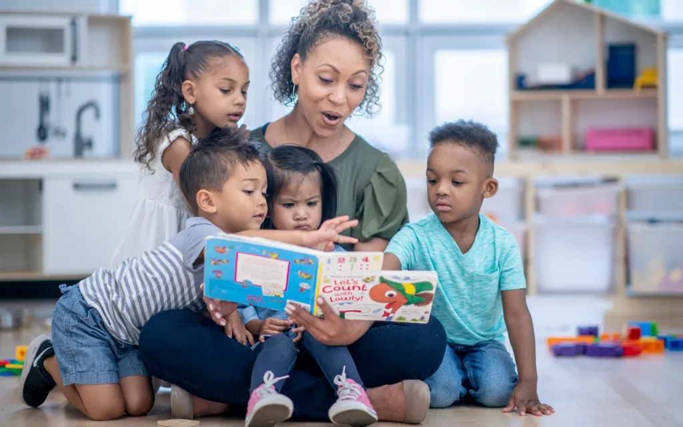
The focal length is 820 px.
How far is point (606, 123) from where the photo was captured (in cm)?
477

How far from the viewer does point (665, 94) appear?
4535 millimetres

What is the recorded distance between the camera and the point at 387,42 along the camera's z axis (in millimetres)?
5066

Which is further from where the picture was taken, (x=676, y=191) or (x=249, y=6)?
(x=249, y=6)

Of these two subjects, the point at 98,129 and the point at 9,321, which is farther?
the point at 98,129

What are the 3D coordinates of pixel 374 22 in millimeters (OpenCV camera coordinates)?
(89, -515, 2199)

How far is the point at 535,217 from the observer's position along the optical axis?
170 inches

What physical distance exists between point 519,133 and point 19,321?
2.93 meters

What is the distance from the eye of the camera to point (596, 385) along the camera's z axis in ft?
7.42

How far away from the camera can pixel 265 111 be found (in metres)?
5.11

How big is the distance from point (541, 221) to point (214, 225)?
111 inches

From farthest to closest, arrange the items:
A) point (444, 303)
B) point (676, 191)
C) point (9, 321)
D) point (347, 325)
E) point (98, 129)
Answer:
point (98, 129) → point (676, 191) → point (9, 321) → point (444, 303) → point (347, 325)

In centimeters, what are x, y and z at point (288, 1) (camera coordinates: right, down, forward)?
(-33, -132, 508)

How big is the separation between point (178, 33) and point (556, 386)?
3580mm

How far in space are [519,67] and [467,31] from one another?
43cm

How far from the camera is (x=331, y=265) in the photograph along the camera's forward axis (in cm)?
158

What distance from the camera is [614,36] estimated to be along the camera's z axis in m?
4.71

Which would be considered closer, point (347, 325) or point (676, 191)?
point (347, 325)

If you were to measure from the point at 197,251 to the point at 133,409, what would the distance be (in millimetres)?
441

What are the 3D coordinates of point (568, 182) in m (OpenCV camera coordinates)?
(1.20, -0.16, 4.31)

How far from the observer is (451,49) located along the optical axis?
5.04 metres

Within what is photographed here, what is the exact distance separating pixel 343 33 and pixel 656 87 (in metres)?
3.00

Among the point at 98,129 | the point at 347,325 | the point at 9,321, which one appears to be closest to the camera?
the point at 347,325
